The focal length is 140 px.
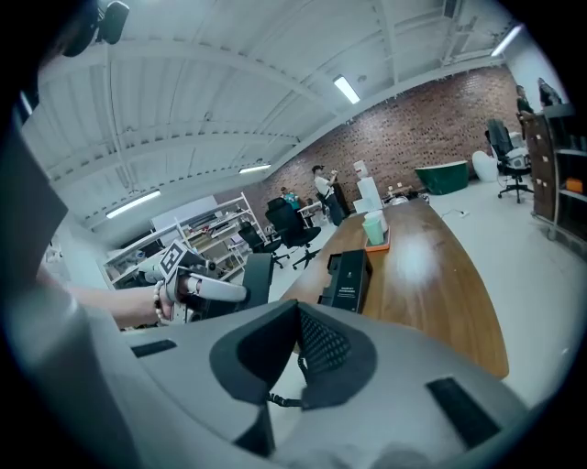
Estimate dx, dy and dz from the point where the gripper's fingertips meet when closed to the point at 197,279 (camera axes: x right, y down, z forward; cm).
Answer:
(-14.2, 1.9, 7.3)

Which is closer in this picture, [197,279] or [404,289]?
[197,279]

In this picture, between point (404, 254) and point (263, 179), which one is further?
point (263, 179)

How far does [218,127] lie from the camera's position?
182.8cm

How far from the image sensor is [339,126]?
2.838 m

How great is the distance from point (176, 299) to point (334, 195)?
2858 millimetres

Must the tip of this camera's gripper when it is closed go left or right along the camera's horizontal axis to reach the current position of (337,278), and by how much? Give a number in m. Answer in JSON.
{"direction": "right", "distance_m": 0.113}

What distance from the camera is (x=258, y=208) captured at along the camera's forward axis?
204.68 inches

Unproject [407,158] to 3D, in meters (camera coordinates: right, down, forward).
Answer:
(2.395, -1.602, 2.270)

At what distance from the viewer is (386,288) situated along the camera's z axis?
29.0 cm

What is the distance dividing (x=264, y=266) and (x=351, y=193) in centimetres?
372.7

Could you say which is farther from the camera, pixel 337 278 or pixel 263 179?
pixel 263 179

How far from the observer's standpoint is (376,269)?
0.369 m

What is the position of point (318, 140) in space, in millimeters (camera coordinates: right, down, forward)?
(622, -2498, 3321)

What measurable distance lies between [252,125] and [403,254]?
3102mm

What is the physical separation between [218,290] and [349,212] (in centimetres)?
387.6

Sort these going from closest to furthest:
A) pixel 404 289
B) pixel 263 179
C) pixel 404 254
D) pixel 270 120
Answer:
pixel 404 289, pixel 404 254, pixel 270 120, pixel 263 179

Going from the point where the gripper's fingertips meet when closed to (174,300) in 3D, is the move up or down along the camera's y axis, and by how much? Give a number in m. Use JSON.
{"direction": "down", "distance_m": 0.056}

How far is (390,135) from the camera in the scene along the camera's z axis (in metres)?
2.272

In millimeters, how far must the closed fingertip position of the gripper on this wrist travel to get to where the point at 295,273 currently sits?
1961

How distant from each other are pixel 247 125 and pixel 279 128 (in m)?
0.891

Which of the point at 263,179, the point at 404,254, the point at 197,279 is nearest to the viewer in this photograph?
the point at 197,279

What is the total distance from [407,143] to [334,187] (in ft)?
6.436

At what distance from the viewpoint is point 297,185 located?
4.383m

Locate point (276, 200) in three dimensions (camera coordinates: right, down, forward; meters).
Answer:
(-0.297, -0.505, 2.098)

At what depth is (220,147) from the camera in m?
2.456

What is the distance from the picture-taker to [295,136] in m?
3.556
